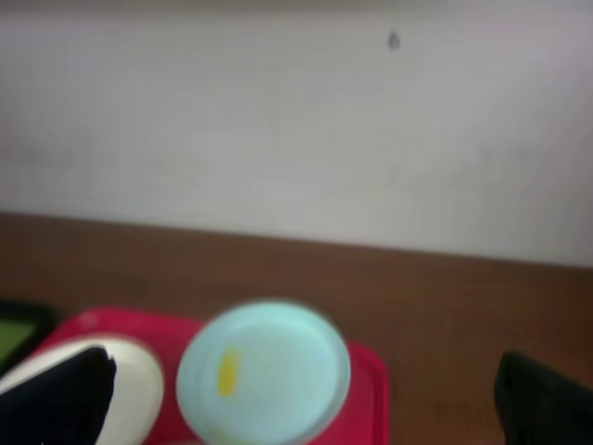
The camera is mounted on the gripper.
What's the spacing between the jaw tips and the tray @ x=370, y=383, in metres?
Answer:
0.393m.
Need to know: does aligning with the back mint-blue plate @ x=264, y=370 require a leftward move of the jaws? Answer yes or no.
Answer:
Yes.
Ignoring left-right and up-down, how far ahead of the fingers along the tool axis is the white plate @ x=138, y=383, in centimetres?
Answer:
25.5cm.
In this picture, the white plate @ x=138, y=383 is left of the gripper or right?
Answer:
Left.
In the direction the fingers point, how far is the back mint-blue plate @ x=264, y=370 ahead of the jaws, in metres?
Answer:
0.273m.
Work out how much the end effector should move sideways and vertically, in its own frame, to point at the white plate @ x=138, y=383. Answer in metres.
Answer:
Left: 0.183m and down: 0.278m.
